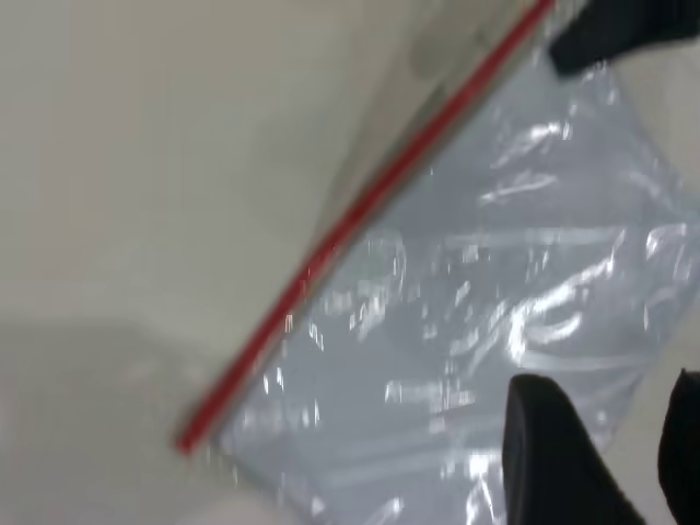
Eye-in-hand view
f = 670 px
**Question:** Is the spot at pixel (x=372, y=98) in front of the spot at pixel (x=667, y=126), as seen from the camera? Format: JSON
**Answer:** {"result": true}

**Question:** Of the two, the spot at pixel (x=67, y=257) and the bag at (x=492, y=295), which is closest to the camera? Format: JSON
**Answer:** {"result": "spot at pixel (x=67, y=257)"}

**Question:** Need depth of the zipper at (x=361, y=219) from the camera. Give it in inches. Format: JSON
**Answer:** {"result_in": 15}

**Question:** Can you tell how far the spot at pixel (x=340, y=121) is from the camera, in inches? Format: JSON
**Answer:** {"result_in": 15}

